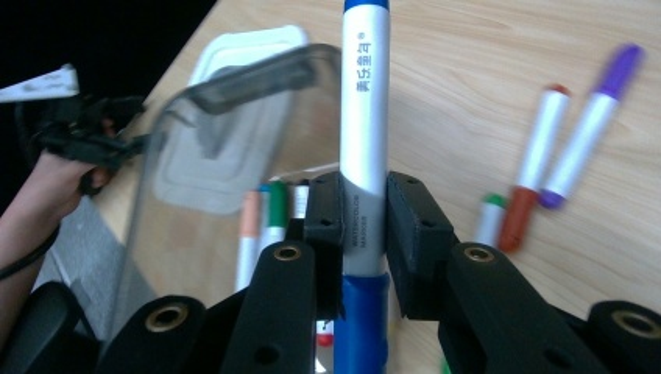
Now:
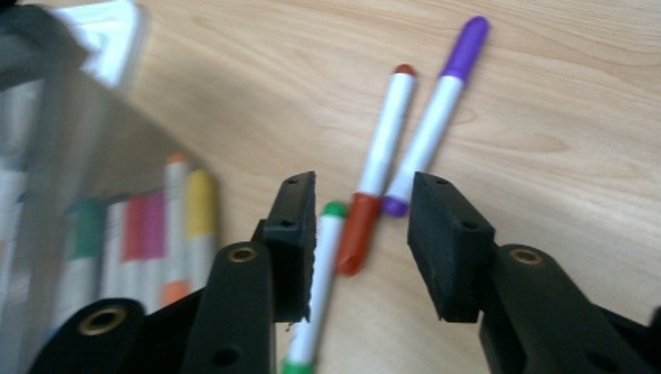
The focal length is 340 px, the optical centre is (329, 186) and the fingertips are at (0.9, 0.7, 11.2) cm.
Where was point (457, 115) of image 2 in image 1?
[608, 127]
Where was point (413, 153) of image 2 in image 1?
[569, 157]
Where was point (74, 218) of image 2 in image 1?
[264, 196]
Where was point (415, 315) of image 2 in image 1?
[564, 286]
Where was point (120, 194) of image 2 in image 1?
[302, 179]
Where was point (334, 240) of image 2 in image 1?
[497, 224]
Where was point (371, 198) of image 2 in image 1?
[529, 192]
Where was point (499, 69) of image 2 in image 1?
[650, 89]
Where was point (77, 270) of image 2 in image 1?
[270, 236]
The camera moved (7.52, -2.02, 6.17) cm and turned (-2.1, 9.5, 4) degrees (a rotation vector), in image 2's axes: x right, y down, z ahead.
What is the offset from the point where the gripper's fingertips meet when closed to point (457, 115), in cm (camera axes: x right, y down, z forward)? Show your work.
In image 1: (608, 127)
Lens distortion: small
Without the rotation = (608, 127) rotated by (2.1, -9.5, -4) degrees = (521, 106)
Shift in x = 521 - 457 = 64 px
Pixels from centre = 521 - 329 = 192 px
Depth = (focal length · move right - pixels from centre · move ahead) / shift = (340 · 7.52 - 192 · 6.17) / 64 = (2556.8 - 1184.64) / 64 = 1372.16 / 64 = 21.4 cm
Right of the camera = (x - centre x) · depth / focal length = (457 - 329) · 21.4 / 340 = 8.1 cm
Down from the camera = (y - centre y) · depth / focal length = (115 - 186) · 21.4 / 340 = -4.5 cm
From the fingertips = (right, down, depth) - fingertips = (8.1, -4.5, 21.4) - (0.9, 0.7, 11.2) = (7.2, -5.2, 10.2) cm
Between the fingers? no
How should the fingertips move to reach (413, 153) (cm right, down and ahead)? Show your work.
In image 1: (569, 157)
Lens distortion: small
Without the rotation = (569, 157) rotated by (2.1, -9.5, -4) degrees = (491, 134)
Shift in x = 491 - 413 = 78 px
Pixels from centre = 491 - 329 = 162 px
Depth = (focal length · move right - pixels from centre · move ahead) / shift = (340 · 7.52 - 162 · 6.17) / 78 = (2556.8 - 999.54) / 78 = 1557.26 / 78 = 20.0 cm
Right of the camera = (x - centre x) · depth / focal length = (413 - 329) · 20.0 / 340 = 4.9 cm
Down from the camera = (y - centre y) · depth / focal length = (153 - 186) · 20.0 / 340 = -1.9 cm
From the fingertips = (right, down, depth) - fingertips = (4.9, -1.9, 20.0) - (0.9, 0.7, 11.2) = (4.0, -2.6, 8.8) cm
Between the fingers? no
